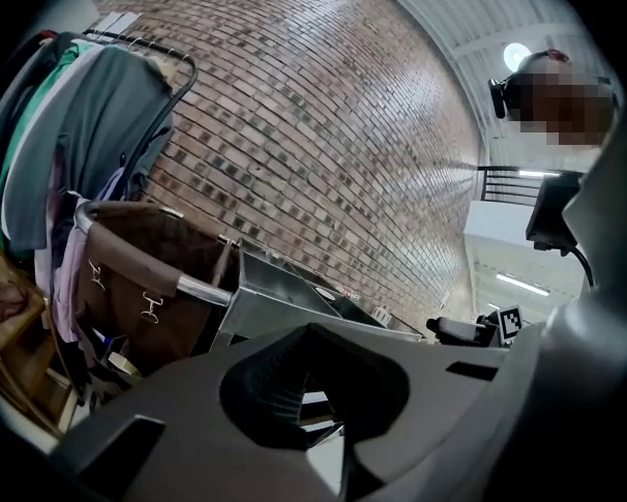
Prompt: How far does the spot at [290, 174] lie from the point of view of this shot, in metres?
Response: Close to 0.666 metres.

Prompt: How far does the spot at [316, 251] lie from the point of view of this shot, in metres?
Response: Close to 0.824 metres.

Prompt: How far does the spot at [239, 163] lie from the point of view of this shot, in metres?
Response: Close to 0.562 metres.

